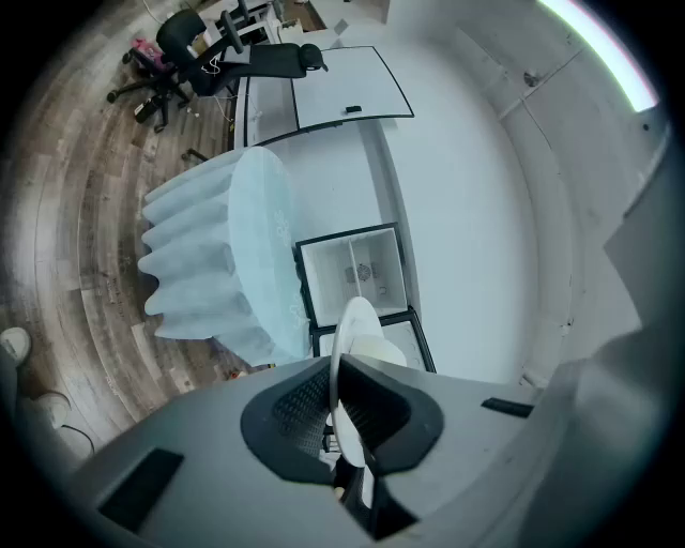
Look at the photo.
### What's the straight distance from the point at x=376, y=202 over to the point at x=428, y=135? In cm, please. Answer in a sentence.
The vector from the point at x=376, y=202 to the point at x=428, y=135 has a length of 80.6 cm.

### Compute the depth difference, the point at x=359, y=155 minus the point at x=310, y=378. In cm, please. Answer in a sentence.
Behind the point at x=310, y=378, at a greater camera distance, sits the point at x=359, y=155, by 111.1 cm.

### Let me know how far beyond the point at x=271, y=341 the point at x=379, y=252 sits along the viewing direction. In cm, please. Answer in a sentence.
Compared with the point at x=271, y=341, the point at x=379, y=252 is farther from the lens by 47.6 cm.

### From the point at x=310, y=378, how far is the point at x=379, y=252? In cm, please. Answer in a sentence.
The vector from the point at x=310, y=378 to the point at x=379, y=252 has a length of 83.9 cm.

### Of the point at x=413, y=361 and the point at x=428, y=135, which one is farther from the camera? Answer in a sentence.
Comparing the point at x=413, y=361 and the point at x=428, y=135, the more distant object is the point at x=428, y=135.

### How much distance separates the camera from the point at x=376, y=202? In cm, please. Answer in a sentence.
The range from the camera to the point at x=376, y=202 is 121.0 cm.

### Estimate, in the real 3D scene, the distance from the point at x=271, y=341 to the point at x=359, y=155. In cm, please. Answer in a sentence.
The straight-line distance between the point at x=271, y=341 and the point at x=359, y=155 is 146.6 cm.

